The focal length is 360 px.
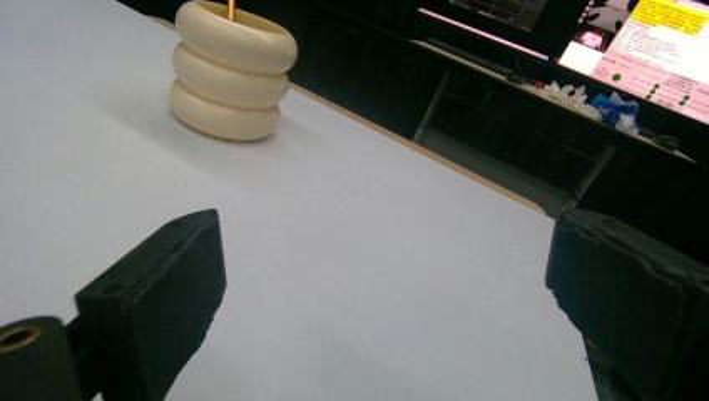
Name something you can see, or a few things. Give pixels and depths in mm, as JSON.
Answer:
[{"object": "holder", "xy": [233, 71], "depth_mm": 298}, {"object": "lit monitor", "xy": [644, 44], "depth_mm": 1362}]

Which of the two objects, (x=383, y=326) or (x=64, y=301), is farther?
(x=383, y=326)

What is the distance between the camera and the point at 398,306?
0.23 m

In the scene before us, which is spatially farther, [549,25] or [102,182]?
[549,25]

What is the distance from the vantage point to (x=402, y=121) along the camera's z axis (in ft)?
6.38

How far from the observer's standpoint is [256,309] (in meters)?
0.19

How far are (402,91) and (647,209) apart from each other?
1265 millimetres

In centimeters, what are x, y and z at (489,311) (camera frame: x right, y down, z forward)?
(9.6, 7.9, 25.8)

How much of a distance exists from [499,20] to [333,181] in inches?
60.00

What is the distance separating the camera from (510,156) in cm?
178.9

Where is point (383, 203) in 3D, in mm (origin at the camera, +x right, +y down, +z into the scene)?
(28, 3, 337)

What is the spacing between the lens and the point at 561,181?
1.73m

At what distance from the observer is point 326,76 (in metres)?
1.83

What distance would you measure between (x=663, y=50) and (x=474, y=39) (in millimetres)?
689

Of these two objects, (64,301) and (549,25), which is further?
(549,25)

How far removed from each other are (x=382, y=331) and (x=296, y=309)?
50mm

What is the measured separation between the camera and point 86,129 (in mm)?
268

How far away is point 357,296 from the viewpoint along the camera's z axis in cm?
22.2
